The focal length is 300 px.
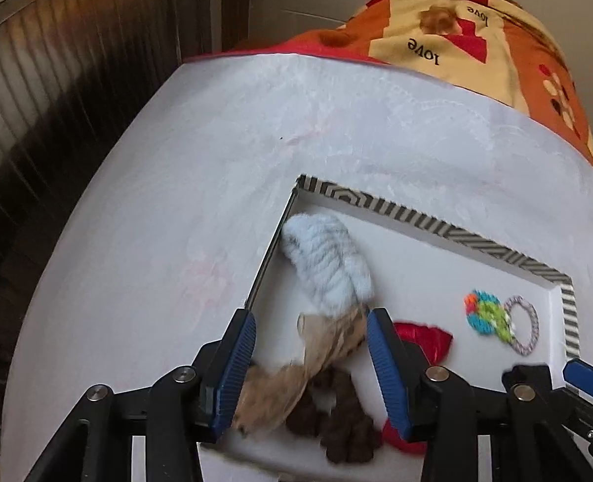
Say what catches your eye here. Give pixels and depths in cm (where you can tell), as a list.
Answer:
- pink braided hair tie [522, 321]
- brown scrunchie [341, 420]: 17.9 cm
- red bow [425, 337]: 21.7 cm
- beaded bright charm [485, 316]: 23.7 cm
- pale blue fluffy scrunchie [330, 262]: 21.8 cm
- tan bow [306, 363]: 18.7 cm

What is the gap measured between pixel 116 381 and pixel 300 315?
0.519ft

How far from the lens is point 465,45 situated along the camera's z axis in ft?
1.10

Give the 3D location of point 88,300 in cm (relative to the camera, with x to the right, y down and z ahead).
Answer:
(-17.9, 5.1, 21.3)

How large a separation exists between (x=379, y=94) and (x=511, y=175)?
0.20 meters

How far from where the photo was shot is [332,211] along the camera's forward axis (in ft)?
0.93

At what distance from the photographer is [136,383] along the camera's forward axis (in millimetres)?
190

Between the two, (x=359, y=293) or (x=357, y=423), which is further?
(x=359, y=293)

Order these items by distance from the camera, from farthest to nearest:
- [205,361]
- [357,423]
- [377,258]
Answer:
1. [377,258]
2. [357,423]
3. [205,361]

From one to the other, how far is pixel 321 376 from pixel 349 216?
152mm

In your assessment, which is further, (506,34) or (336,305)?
(506,34)

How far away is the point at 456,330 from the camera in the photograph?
0.24 metres

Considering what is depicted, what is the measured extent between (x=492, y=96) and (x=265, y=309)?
40.0 cm

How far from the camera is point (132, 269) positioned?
0.23 metres

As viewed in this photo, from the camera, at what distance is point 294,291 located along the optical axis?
0.792ft

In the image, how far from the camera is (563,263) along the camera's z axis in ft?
0.97

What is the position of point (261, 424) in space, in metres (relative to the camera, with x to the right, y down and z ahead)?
(-0.022, 0.109, 0.157)

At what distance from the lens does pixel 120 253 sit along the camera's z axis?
0.778 feet
